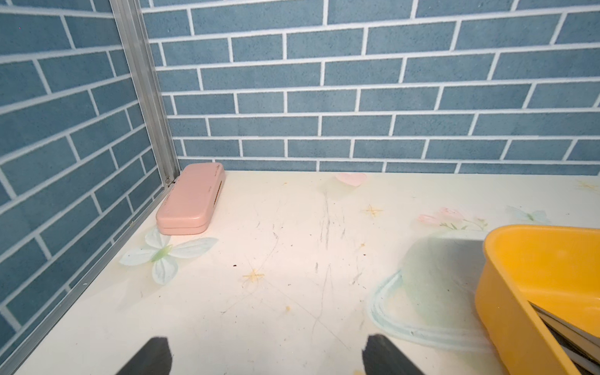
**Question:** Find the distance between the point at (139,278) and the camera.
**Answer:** The camera is 26.5 cm from the point at (139,278).

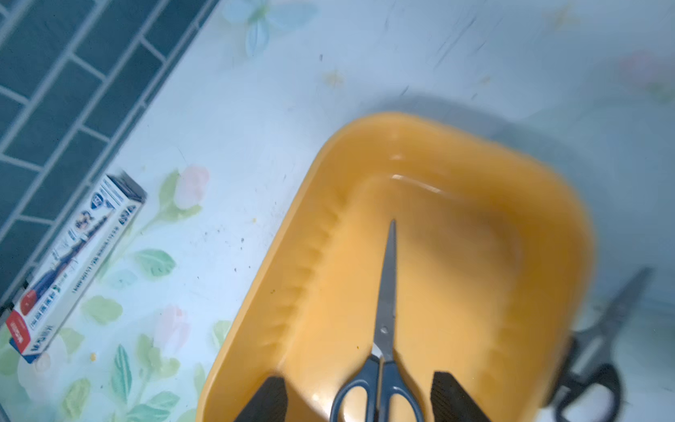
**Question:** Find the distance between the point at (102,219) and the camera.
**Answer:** The camera is 28.3 cm from the point at (102,219).

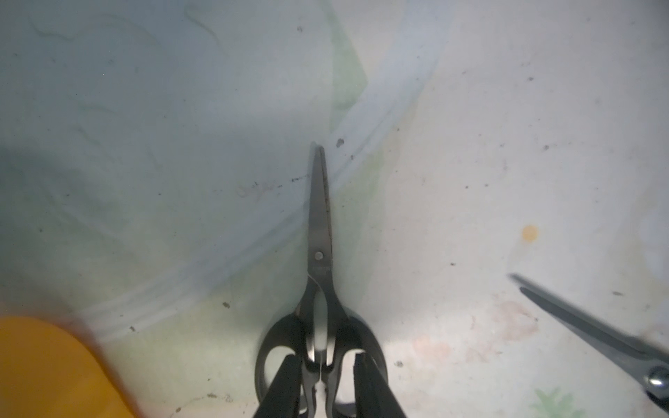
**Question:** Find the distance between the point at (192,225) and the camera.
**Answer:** The camera is 10.0 cm from the point at (192,225).

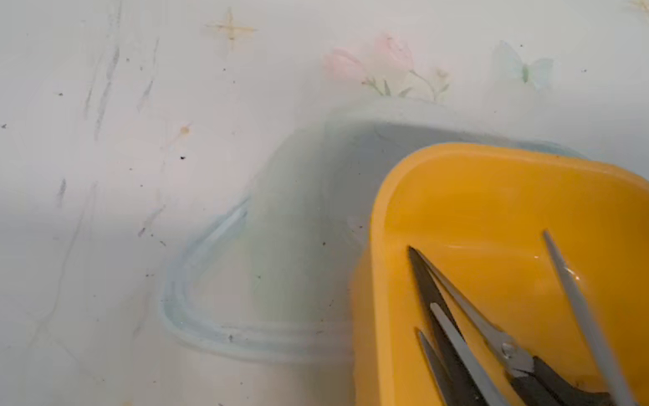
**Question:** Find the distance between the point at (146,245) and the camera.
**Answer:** The camera is 25.7 cm from the point at (146,245).

